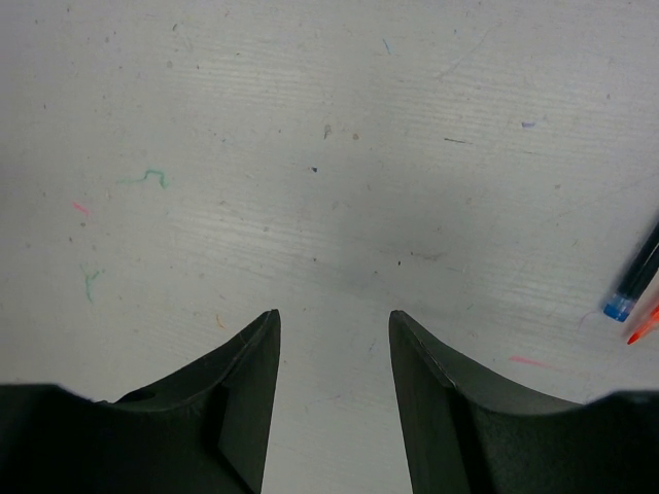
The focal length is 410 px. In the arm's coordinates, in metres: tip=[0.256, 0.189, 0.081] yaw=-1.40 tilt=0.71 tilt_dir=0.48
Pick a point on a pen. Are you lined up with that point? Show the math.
Pen: at (644, 267)
Where the gripper would land if it went straight down: (369, 261)
Offset right in the picture ≈ 0.127 m
Offset up in the picture ≈ 0.005 m
Picture right, in the arm's axes = (cos(yaw), sin(yaw)) = (cos(-1.40), sin(-1.40)) = (0.170, -0.985)
Picture up, in the arm's axes = (-sin(yaw), cos(yaw)) = (0.985, 0.170)
Move = offset right × picture right + offset up × picture up = 0.127 × (0.170, -0.985) + 0.005 × (0.985, 0.170) = (0.027, -0.124) m
New position = tip + move = (0.256, 0.189) + (0.027, -0.124) = (0.283, 0.065) m
Distance to move = √(0.027² + (-0.124)²) = 0.127 m
Lined up (within 0.02 m)? 0.127 ≥ 0.02, so no
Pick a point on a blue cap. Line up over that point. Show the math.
Blue cap: at (619, 308)
Where the gripper would land if it went straight down: (369, 261)
Offset right in the picture ≈ 0.119 m
Offset up in the picture ≈ -0.015 m
Picture right, in the arm's axes = (cos(yaw), sin(yaw)) = (cos(-1.40), sin(-1.40)) = (0.170, -0.985)
Picture up, in the arm's axes = (-sin(yaw), cos(yaw)) = (0.985, 0.170)
Move = offset right × picture right + offset up × picture up = 0.119 × (0.170, -0.985) + (-0.015) × (0.985, 0.170) = (0.005, -0.120) m
New position = tip + move = (0.256, 0.189) + (0.005, -0.120) = (0.261, 0.069) m
Distance to move = √(0.005² + (-0.120)²) = 0.120 m
Lined up before moving (within 0.02 m)? 0.120 ≥ 0.02, so no
